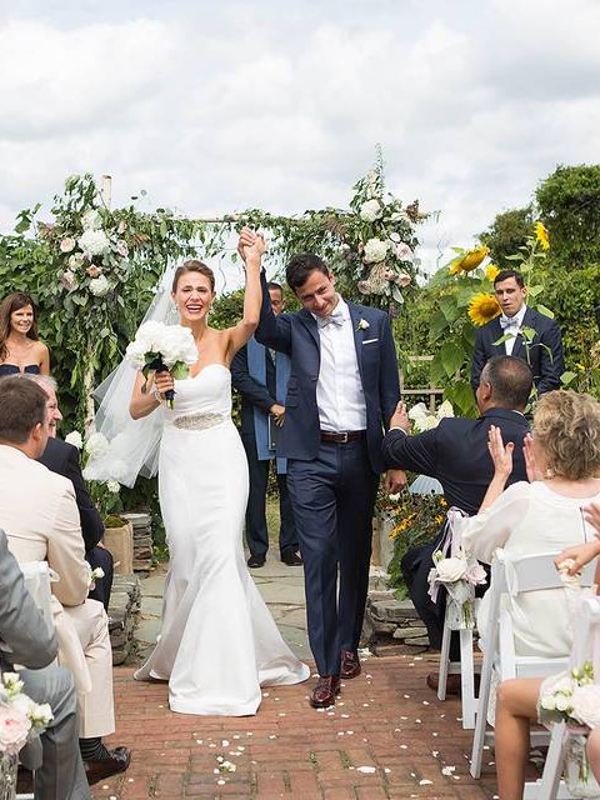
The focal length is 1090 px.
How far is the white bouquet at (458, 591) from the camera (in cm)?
487.9
